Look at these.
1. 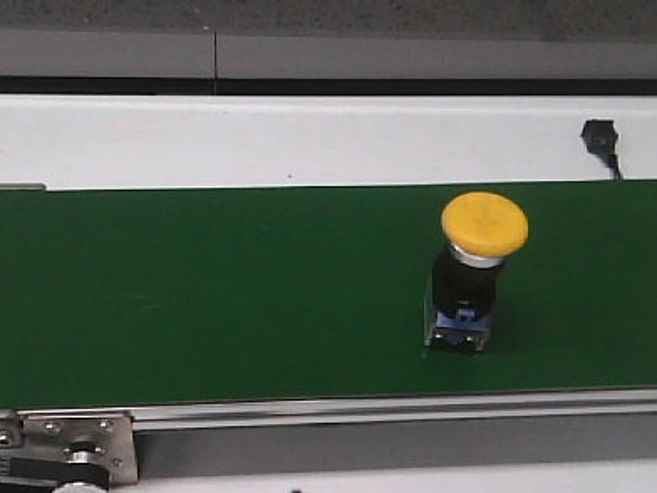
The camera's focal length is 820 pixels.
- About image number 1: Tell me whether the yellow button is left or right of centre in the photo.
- Right
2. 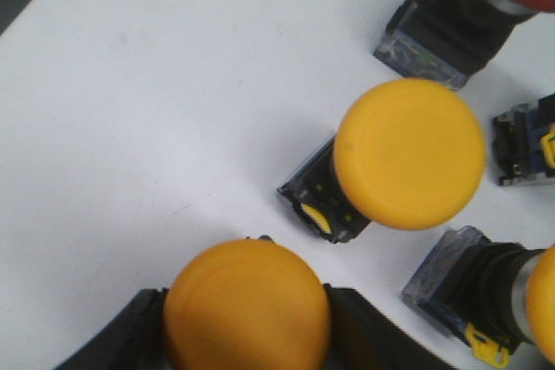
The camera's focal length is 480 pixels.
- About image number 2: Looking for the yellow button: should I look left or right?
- Right
